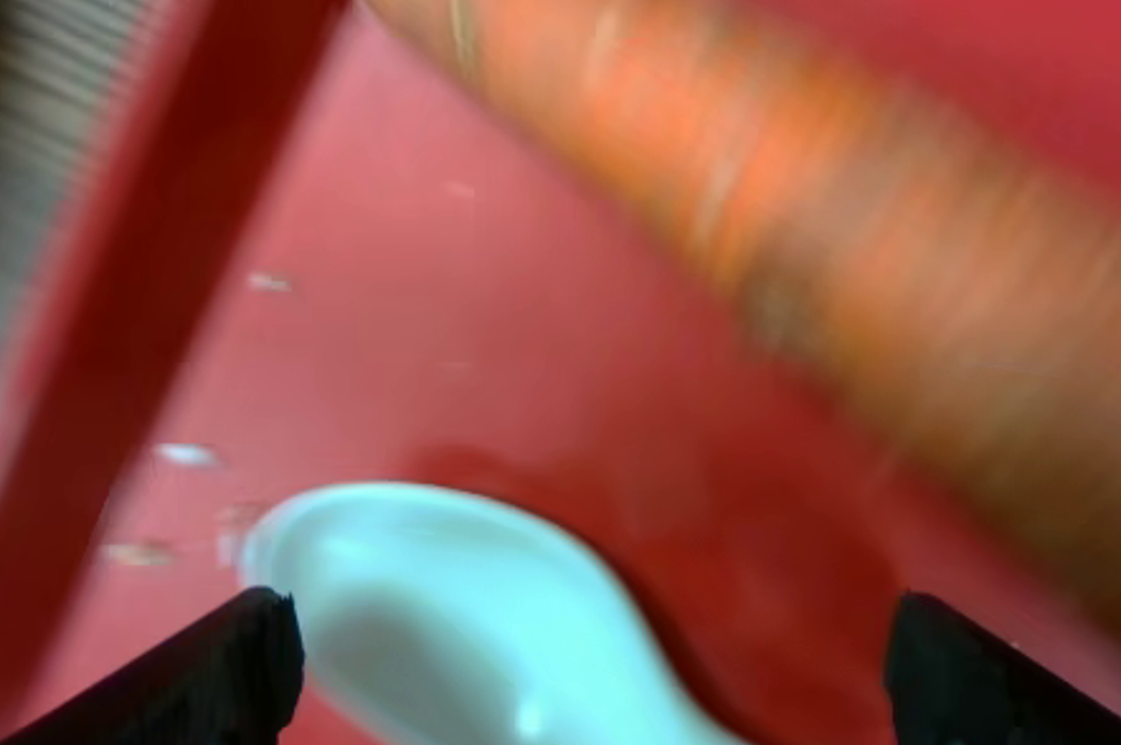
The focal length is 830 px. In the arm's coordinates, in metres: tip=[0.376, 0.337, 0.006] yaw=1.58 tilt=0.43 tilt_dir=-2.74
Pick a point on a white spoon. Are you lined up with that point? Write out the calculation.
White spoon: at (480, 647)
Spot straight below the gripper: (598, 605)
Error right in the picture ≈ -0.016 m
Error up in the picture ≈ -0.007 m
Picture right, in the arm's axes = (cos(yaw), sin(yaw)) = (cos(1.58), sin(1.58)) = (-0.009, 1.000)
Picture up, in the arm's axes = (-sin(yaw), cos(yaw)) = (-1.000, -0.009)
Move = error right × picture right + error up × picture up = -0.016 × (-0.009, 1.000) + (-0.007) × (-1.000, -0.009) = (0.007, -0.016) m
New position = tip + move = (0.376, 0.337) + (0.007, -0.016) = (0.383, 0.321) m
Distance to move = √(0.007² + (-0.016)²) = 0.017 m
Lined up (within 0.02 m)? 0.017 < 0.02, so yes
